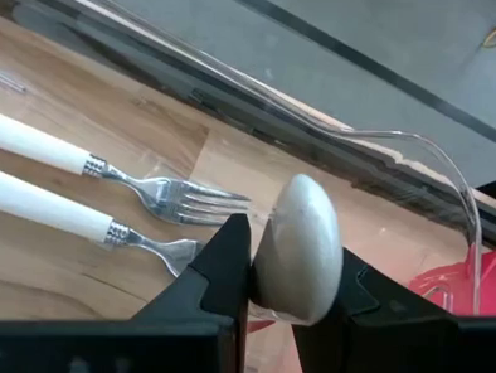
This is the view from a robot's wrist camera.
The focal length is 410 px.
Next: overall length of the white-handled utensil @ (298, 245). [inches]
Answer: 1.0 inches.
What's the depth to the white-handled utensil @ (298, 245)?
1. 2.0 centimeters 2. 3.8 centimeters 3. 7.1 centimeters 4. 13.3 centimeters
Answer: 3
